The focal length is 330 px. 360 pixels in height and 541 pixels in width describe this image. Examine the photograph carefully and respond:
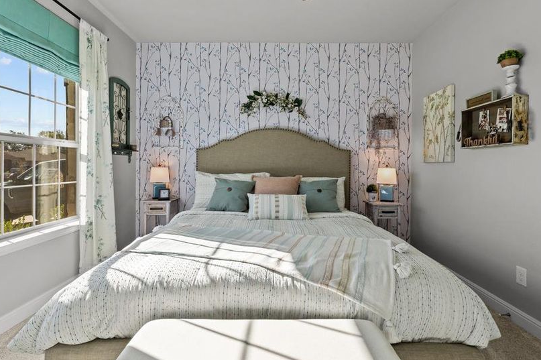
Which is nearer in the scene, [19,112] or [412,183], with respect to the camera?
[19,112]

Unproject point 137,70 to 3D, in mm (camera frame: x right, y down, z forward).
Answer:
(-1695, -1404, 4230)

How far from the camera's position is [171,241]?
2.09m

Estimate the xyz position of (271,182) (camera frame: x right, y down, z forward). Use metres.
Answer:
(0.01, 0.02, 3.59)

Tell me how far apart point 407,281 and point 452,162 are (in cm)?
213

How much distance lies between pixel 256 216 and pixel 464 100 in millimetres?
2216

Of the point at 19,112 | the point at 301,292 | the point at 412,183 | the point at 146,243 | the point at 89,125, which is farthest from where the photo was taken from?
the point at 412,183

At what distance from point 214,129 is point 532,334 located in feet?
11.9

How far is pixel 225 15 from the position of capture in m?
3.42

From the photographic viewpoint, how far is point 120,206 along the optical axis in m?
3.85

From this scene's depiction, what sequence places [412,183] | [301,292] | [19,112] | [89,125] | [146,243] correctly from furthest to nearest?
1. [412,183]
2. [89,125]
3. [19,112]
4. [146,243]
5. [301,292]

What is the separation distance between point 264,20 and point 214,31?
0.66 m

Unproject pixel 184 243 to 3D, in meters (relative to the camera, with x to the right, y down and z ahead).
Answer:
(-0.53, 0.39, 2.06)

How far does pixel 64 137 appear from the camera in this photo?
300 centimetres

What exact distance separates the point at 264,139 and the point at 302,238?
2209mm

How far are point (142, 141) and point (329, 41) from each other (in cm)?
269

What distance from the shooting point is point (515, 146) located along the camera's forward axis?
2.41 m

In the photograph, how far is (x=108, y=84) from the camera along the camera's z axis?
340 centimetres

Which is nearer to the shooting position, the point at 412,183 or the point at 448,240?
the point at 448,240

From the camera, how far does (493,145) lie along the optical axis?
254cm

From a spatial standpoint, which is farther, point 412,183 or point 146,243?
point 412,183

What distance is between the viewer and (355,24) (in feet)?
11.8

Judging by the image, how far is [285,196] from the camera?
129 inches
